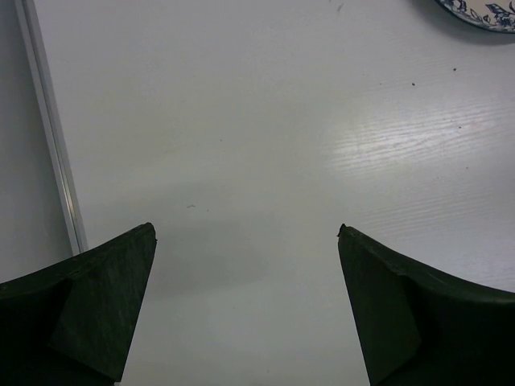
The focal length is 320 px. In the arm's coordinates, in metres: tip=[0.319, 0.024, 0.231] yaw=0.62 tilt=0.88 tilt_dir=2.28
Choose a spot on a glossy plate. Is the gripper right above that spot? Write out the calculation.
Glossy plate: at (494, 15)
Where the gripper would land: (275, 208)
Offset right in the picture ≈ 0.230 m
Offset up in the picture ≈ 0.200 m
Picture right, in the arm's axes = (cos(yaw), sin(yaw)) = (cos(0.62), sin(0.62)) = (0.814, 0.581)
Picture up, in the arm's axes = (-sin(yaw), cos(yaw)) = (-0.581, 0.814)
Move = offset right × picture right + offset up × picture up = 0.230 × (0.814, 0.581) + 0.200 × (-0.581, 0.814) = (0.071, 0.296) m
New position = tip + move = (0.319, 0.024) + (0.071, 0.296) = (0.390, 0.320) m
Length of the move = √(0.071² + 0.296²) = 0.304 m
Lined up (within 0.02 m)? 0.304 ≥ 0.02, so no
